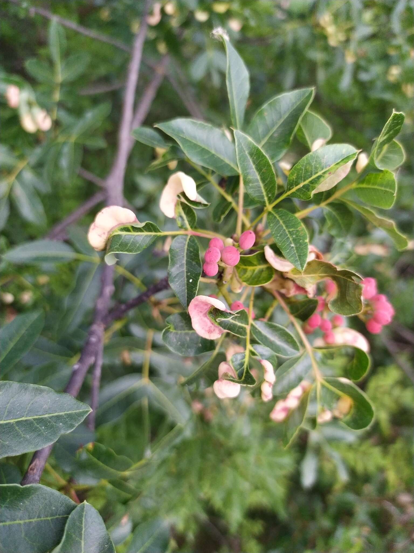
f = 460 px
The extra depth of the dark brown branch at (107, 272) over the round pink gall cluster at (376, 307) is 6.3 centimeters.
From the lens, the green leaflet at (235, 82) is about 21.0 centimeters away.
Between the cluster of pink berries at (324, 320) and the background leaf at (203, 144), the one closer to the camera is the background leaf.
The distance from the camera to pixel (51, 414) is 16.9 centimeters.
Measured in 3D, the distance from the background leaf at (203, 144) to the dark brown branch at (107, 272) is 11.9 centimeters.
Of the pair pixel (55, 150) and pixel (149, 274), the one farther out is pixel (55, 150).
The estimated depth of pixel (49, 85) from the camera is 36.8 centimeters.
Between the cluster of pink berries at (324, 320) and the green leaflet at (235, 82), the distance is 12.5 centimeters.
